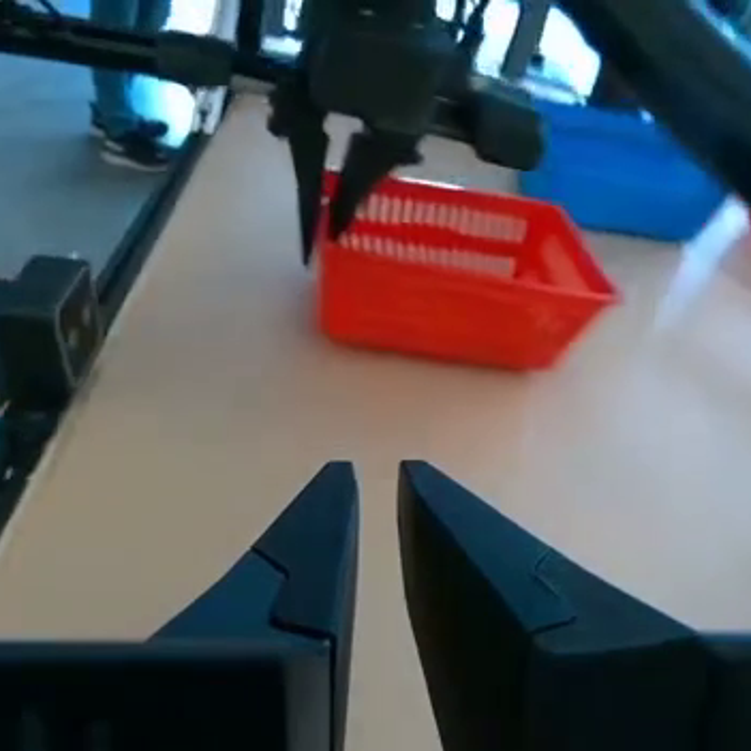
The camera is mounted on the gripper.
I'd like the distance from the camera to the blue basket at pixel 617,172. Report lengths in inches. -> I'd say 19.0 inches.
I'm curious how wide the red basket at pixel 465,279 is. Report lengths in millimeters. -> It measures about 145 millimeters.
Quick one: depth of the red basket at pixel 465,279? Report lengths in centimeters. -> Around 33.5 centimeters.
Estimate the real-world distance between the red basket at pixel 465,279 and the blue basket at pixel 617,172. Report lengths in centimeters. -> Looks like 22.1 centimeters.
